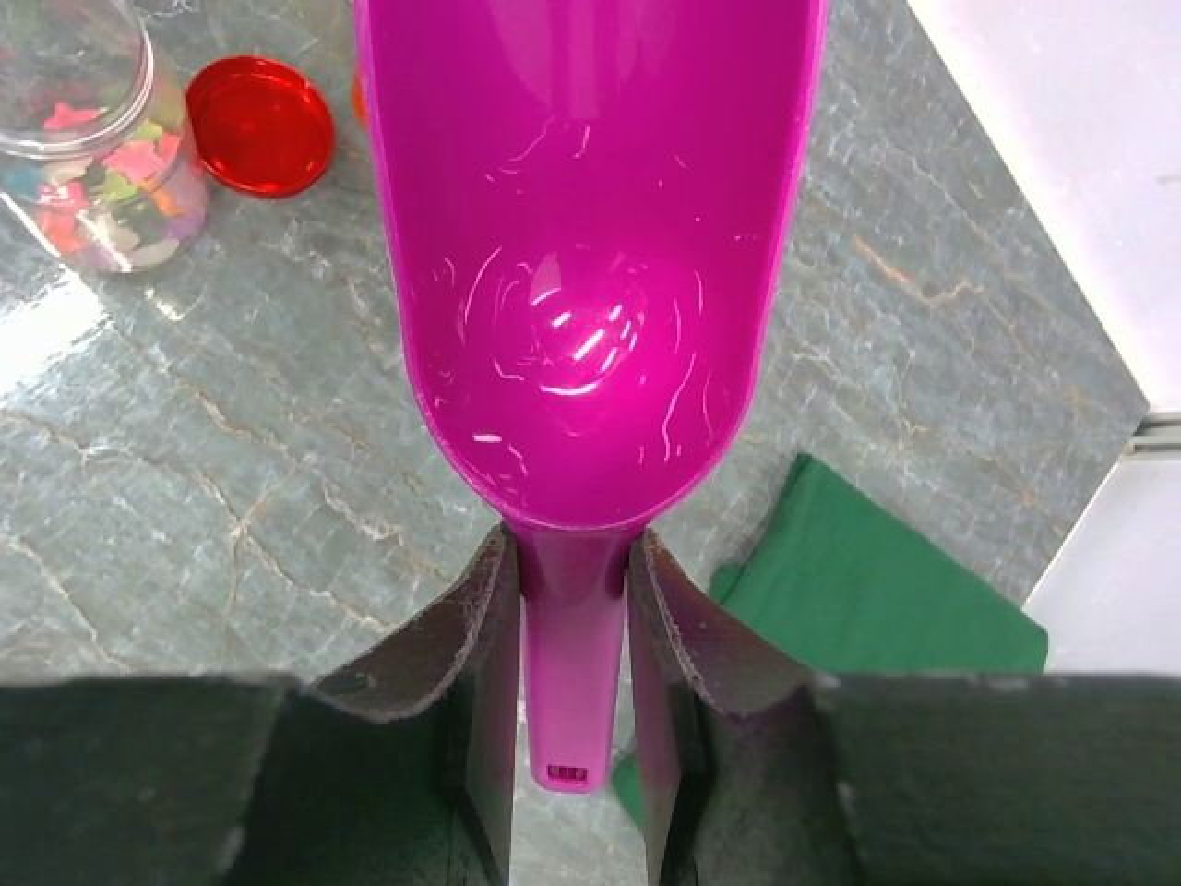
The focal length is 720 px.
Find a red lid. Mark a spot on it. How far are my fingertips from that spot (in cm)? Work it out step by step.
Where the fingertips would meet: pixel (577, 545), depth ≈ 14.9 cm
Red lid: pixel (264, 130), depth ≈ 34.0 cm
Forward = object depth - fingertip depth = 34.0 - 14.9 = 19.1 cm
Right of the fingertips ≈ -15.1 cm
Down from the fingertips ≈ -17.0 cm
Straight-line distance = √(forward² + right² + down²) = √(19.1² + (-15.1)² + (-17.0)²) = 29.7 cm
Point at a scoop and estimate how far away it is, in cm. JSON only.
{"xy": [587, 157], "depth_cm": 10.5}
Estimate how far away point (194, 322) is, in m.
0.33
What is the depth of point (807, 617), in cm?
42.8
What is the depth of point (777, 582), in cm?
42.0
